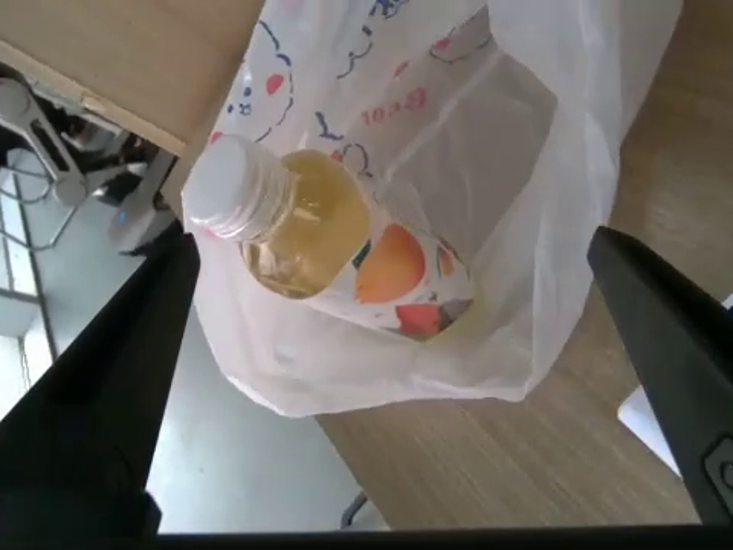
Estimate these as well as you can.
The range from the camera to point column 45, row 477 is 7cm.
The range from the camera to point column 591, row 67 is 23cm.
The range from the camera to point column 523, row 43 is 29cm.
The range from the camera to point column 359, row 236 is 22cm.
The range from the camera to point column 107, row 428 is 8cm.
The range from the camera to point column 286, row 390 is 26cm.
